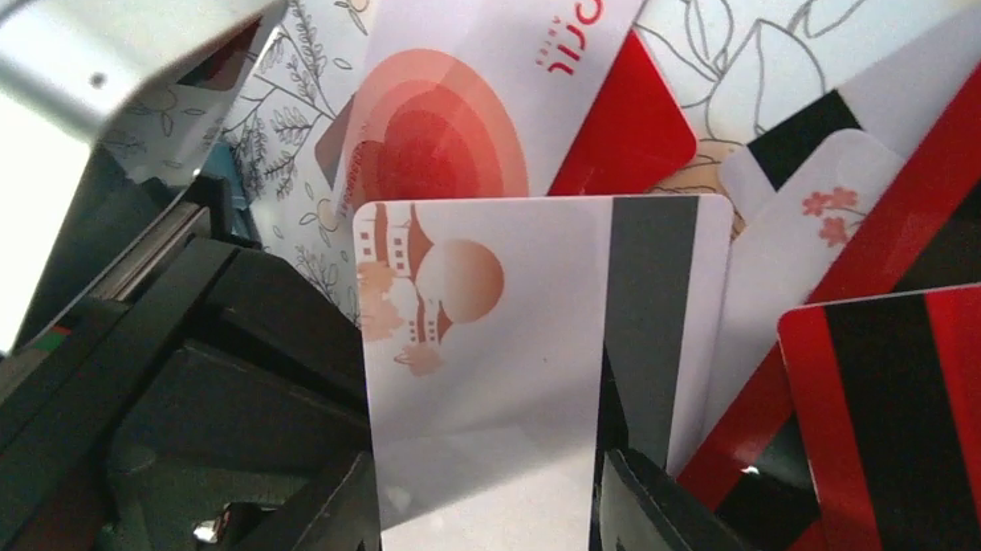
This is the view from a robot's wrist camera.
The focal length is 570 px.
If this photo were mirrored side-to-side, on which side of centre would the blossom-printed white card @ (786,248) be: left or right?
left
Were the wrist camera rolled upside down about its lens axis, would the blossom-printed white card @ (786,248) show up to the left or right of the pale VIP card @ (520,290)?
left
